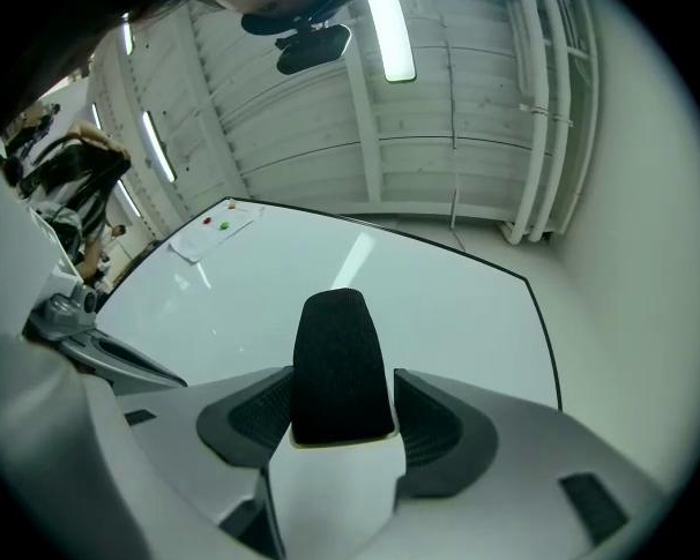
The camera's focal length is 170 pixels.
- Give an estimate of the distance between the whiteboard seen at (x=415, y=292) and the surface at (x=243, y=345).
(1) 0.15m
(2) 0.53m
(3) 0.35m
(4) 0.23m
- (3)
- Does the surface at (x=284, y=353) lie beyond 0.2m of the camera?
(1) No
(2) Yes
- (2)
- From this vantage point, how far off is the whiteboard seen at (x=415, y=292)?
(1) 0.21m
(2) 0.37m
(3) 0.12m
- (2)
- From this vantage point, how far off is the surface at (x=239, y=149)?
(1) 2.84m
(2) 1.54m
- (2)
- Does the surface at (x=340, y=245) fall at a range of less than 1.1m from the camera?
(1) Yes
(2) No
- (1)
- between the surface at (x=452, y=198) and the surface at (x=310, y=344) which is further from camera
(1) the surface at (x=310, y=344)
(2) the surface at (x=452, y=198)
- (2)
- Of the two, the surface at (x=201, y=178) and the surface at (x=243, y=345), which is closest to the camera?
(1) the surface at (x=201, y=178)
(2) the surface at (x=243, y=345)
- (2)
